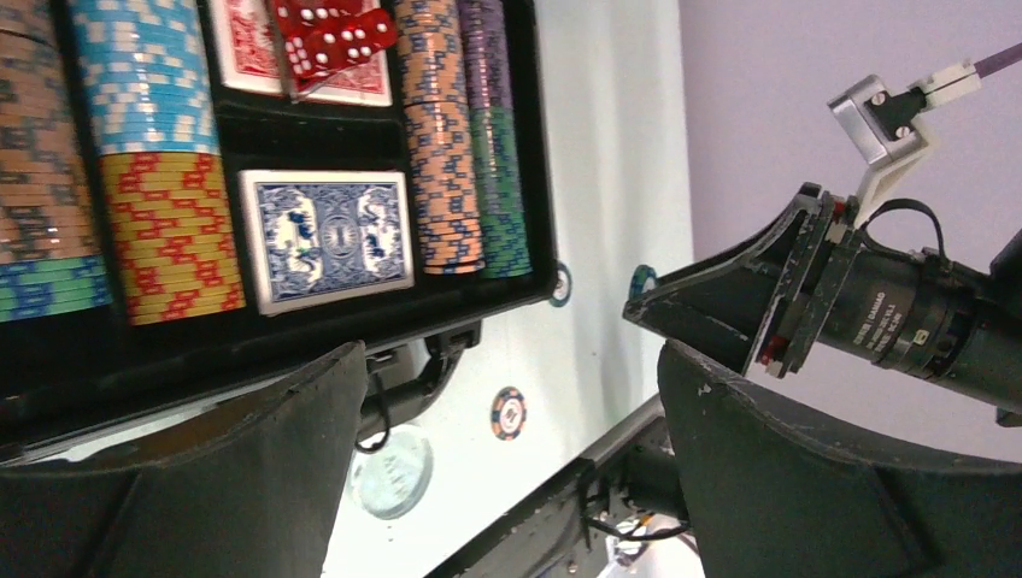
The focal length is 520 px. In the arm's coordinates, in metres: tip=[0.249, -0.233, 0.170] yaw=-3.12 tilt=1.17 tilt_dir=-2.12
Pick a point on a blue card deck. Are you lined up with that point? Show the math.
Blue card deck: at (324, 216)
Where the gripper would land, going straight down: (287, 338)
Offset right in the image ≈ 0.026 m
Offset up in the image ≈ 0.057 m
Image right, in the arm's axes = (cos(yaw), sin(yaw)) = (cos(-3.12), sin(-3.12)) = (-1.000, -0.022)
Image up, in the arm's axes = (-sin(yaw), cos(yaw)) = (0.022, -1.000)
Move = offset right × image right + offset up × image up = 0.026 × (-1.000, -0.022) + 0.057 × (0.022, -1.000) = (-0.025, -0.058) m
Goal = tip + move = (0.249, -0.233) + (-0.025, -0.058) = (0.224, -0.291) m
Length of the move = √((-0.025)² + (-0.058)²) = 0.063 m
Lined up (within 0.02 m)? 0.063 ≥ 0.02, so no
